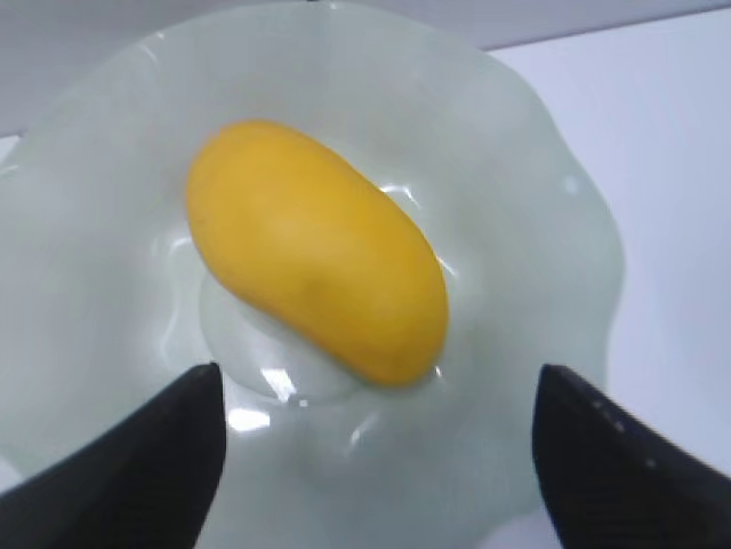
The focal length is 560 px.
How far does the mango sit from the gripper fingertips? Write numbers in words. Answer: Eight centimetres.
